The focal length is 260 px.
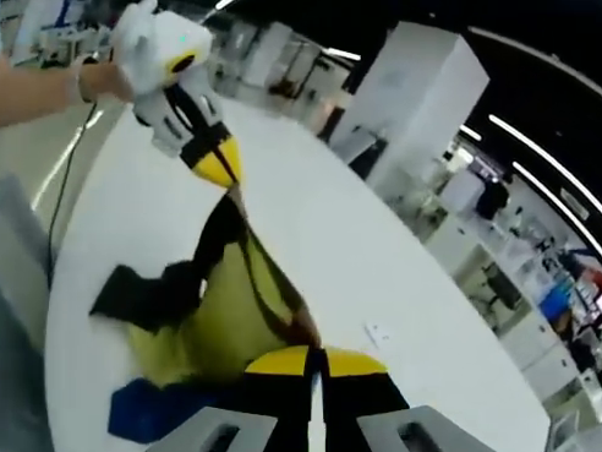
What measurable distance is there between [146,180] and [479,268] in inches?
121.90

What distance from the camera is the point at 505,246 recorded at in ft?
5.494

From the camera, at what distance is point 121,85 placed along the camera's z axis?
17.1 centimetres

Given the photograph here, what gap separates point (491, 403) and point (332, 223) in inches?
28.64

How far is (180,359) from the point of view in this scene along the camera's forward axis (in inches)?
10.87

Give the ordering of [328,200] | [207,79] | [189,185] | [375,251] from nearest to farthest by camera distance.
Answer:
[207,79], [189,185], [375,251], [328,200]

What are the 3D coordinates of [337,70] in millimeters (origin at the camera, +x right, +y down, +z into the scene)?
(747, -3455, 4977)

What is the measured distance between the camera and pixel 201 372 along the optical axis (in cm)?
25.9

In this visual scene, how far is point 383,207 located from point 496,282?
7.752 ft

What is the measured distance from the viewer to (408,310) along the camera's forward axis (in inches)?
24.06

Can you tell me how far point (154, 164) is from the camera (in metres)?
0.613

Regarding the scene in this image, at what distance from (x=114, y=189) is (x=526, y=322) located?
2526mm

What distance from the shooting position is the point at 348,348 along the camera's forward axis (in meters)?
0.437

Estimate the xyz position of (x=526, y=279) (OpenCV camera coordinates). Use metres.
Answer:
(1.866, 0.437, 1.513)

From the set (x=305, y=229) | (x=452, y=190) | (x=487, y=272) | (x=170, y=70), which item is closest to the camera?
(x=170, y=70)

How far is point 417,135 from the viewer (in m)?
2.611

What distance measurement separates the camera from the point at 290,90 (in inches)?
215.23

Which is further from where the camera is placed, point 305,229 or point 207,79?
point 305,229

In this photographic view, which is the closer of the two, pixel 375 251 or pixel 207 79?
pixel 207 79

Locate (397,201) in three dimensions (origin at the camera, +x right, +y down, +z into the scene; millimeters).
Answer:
(1155, -302, 2977)

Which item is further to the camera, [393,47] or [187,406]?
[393,47]

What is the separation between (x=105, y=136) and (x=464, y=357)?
4.042ft

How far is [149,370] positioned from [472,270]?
2.906 meters
